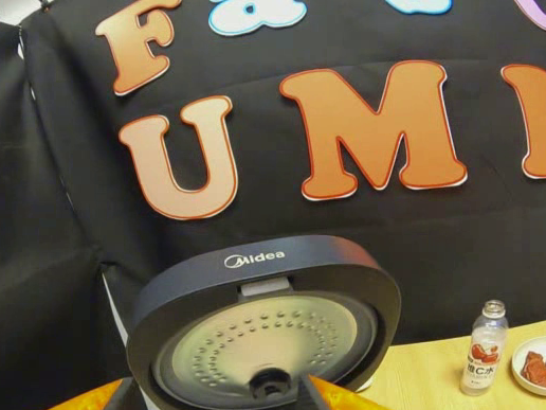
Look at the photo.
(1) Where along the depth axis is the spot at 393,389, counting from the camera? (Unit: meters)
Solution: It's about 0.547m away.
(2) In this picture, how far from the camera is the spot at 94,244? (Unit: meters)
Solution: Looks like 0.959m.
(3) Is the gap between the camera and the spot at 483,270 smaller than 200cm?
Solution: yep
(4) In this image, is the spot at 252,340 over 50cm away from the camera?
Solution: nope
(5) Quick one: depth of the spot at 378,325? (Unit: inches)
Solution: Around 10.5in.
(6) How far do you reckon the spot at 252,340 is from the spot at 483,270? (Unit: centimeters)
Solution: roughly 66.3cm
